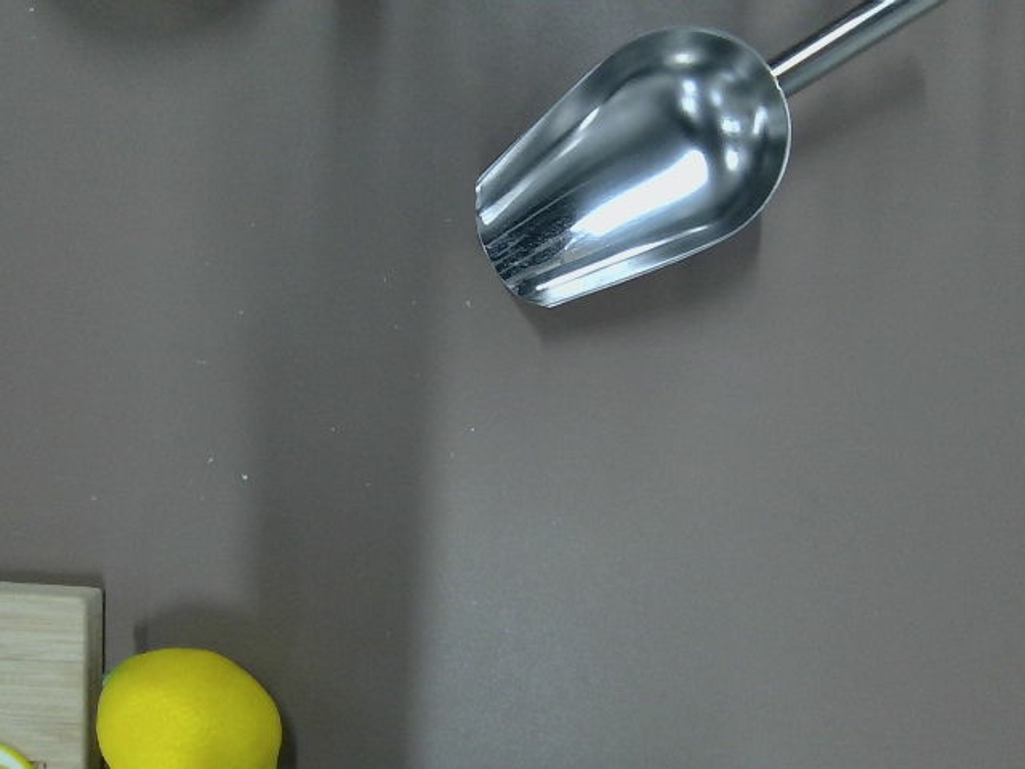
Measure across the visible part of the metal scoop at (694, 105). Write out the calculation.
Real span ≈ 9.4 cm
Endpoints: (644, 38), (768, 203)
Span in the image = √((768 − 644)² + (203 − 38)²) = 206 px
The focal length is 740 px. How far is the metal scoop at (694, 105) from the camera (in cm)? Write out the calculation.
Depth = focal length × real span / span in the image = 740 × 9.4 / 206 = 33.8 cm
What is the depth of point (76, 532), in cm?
38.4
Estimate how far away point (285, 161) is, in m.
0.377
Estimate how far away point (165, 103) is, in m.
0.379
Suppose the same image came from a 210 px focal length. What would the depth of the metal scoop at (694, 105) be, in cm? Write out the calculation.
Depth = focal length × real span / span in the image = 210 × 9.4 / 206 = 9.6 cm
